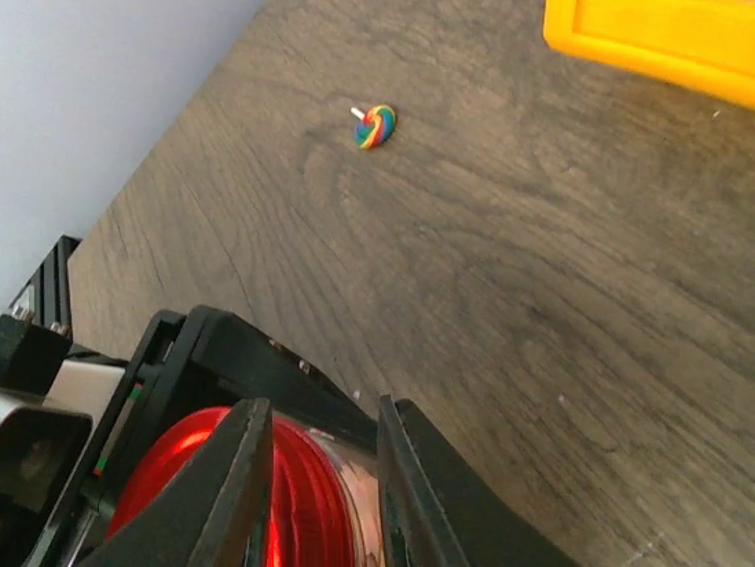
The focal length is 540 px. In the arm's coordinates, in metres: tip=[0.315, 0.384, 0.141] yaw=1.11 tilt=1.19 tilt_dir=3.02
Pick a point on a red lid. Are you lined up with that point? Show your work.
Red lid: at (310, 522)
Where the gripper would land if it went straight down: (568, 516)
Offset right in the picture ≈ -0.009 m
Offset up in the picture ≈ -0.012 m
Picture right, in the arm's axes = (cos(yaw), sin(yaw)) = (cos(1.11), sin(1.11)) = (0.445, 0.896)
Picture up, in the arm's axes = (-sin(yaw), cos(yaw)) = (-0.896, 0.445)
Move = offset right * picture right + offset up * picture up = -0.009 * (0.445, 0.896) + (-0.012) * (-0.896, 0.445) = (0.007, -0.013) m
New position = tip + move = (0.315, 0.384) + (0.007, -0.013) = (0.322, 0.371) m
Distance to move = sqrt(0.007^2 + (-0.013)^2) = 0.015 m
Lined up (within 0.02 m)? 0.015 < 0.02, so yes
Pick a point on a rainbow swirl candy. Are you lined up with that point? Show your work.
Rainbow swirl candy: at (374, 130)
Where the gripper would land if it went straight down: (568, 516)
Offset right in the picture ≈ -0.051 m
Offset up in the picture ≈ 0.202 m
Picture right, in the arm's axes = (cos(yaw), sin(yaw)) = (cos(1.11), sin(1.11)) = (0.445, 0.896)
Picture up, in the arm's axes = (-sin(yaw), cos(yaw)) = (-0.896, 0.445)
Move = offset right * picture right + offset up * picture up = -0.051 * (0.445, 0.896) + 0.202 * (-0.896, 0.445) = (-0.204, 0.044) m
New position = tip + move = (0.315, 0.384) + (-0.204, 0.044) = (0.111, 0.428) m
Distance to move = sqrt((-0.204)^2 + 0.044^2) = 0.209 m
Lined up (within 0.02 m)? 0.209 >= 0.02, so no
